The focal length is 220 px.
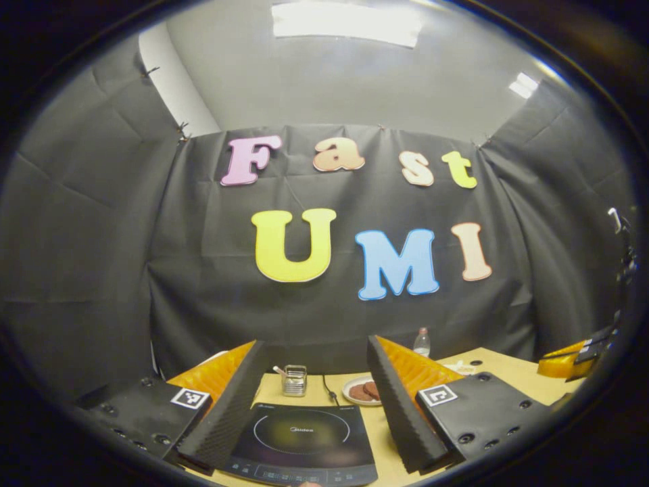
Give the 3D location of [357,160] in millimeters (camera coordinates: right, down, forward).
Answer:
(183, -509, 1084)

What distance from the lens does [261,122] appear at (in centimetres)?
213.9

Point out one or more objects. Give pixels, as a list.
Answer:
- induction cooktop (302, 442)

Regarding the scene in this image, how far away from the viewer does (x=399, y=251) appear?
881mm

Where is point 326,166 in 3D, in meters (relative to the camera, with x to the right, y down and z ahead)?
(0.017, -0.458, 1.061)

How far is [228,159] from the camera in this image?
3.519ft

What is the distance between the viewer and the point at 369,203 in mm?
971

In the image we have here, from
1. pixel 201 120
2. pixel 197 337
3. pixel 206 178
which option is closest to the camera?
pixel 197 337

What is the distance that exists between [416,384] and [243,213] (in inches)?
37.93

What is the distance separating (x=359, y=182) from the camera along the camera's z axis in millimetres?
1022

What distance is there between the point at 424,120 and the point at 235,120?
2.25 meters

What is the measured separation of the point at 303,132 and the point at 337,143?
0.811ft

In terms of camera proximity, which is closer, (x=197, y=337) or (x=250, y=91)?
(x=197, y=337)

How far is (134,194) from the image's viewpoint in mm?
698

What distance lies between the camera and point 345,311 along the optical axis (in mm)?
791

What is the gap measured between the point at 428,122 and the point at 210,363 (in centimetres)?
283.0

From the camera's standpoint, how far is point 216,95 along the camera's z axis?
1621 mm

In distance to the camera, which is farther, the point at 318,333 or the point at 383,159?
the point at 383,159
